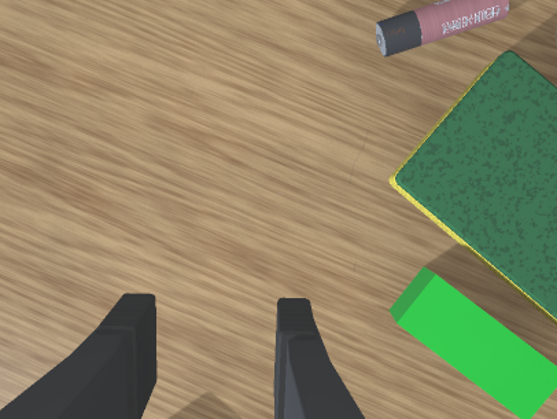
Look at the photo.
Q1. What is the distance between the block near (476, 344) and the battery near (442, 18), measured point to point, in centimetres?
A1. I'd say 12.6 cm.

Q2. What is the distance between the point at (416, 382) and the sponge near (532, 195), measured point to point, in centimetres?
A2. I'd say 9.2 cm.

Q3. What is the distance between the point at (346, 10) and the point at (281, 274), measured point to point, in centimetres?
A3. I'd say 11.6 cm.

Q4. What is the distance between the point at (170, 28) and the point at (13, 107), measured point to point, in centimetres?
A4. I'd say 8.0 cm.

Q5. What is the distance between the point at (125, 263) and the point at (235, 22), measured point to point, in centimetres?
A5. I'd say 11.5 cm.

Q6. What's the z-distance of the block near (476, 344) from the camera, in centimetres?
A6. Estimated at 18.8 cm.

